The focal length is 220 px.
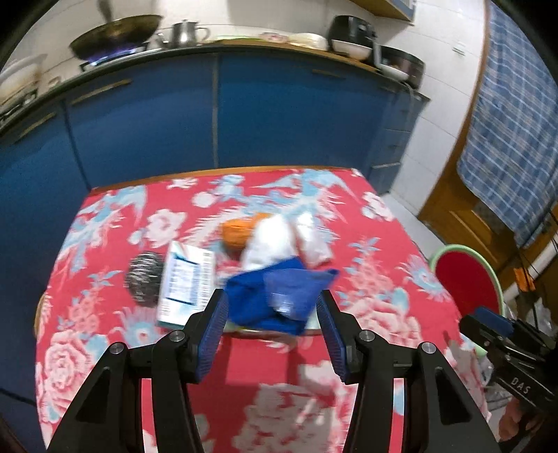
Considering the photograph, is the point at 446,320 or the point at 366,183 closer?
the point at 446,320

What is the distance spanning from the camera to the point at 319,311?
0.359 feet

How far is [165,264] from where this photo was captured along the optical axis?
19.9 cm

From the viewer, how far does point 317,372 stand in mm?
167

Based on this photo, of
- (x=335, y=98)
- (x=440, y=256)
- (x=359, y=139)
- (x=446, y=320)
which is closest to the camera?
(x=446, y=320)

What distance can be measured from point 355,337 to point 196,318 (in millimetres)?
69

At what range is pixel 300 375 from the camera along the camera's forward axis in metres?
0.165

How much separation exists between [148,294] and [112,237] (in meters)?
0.141

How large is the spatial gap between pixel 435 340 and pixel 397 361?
205 mm

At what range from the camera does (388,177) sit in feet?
4.078

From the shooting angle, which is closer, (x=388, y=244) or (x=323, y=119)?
(x=388, y=244)

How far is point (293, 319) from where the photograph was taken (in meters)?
0.150

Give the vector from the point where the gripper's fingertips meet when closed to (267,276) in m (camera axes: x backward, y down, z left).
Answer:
(-0.029, -0.006, 0.005)

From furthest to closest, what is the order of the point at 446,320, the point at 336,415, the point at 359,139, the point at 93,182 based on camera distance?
the point at 359,139 → the point at 93,182 → the point at 446,320 → the point at 336,415

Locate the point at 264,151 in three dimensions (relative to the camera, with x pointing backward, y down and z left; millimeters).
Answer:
(-651, -277, 34)

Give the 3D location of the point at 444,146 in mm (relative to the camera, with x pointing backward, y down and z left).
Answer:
(-910, -552, -1027)

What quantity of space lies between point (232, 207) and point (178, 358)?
0.259 meters

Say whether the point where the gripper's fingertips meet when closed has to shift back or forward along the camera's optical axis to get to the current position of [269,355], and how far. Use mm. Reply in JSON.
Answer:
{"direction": "forward", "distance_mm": 45}

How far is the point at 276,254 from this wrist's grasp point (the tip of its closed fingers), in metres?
0.055

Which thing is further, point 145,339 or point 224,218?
point 224,218

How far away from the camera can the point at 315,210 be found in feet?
1.040

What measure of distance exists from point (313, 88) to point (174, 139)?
45.0 cm

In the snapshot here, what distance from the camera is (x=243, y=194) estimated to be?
0.327m

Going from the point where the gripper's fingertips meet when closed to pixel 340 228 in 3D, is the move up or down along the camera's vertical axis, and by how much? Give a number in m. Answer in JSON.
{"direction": "up", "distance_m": 0.049}

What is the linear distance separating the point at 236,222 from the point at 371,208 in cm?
23.0

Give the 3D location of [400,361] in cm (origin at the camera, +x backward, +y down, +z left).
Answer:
(-6.3, 4.8, -4.9)

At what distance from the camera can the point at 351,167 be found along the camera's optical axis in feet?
3.144
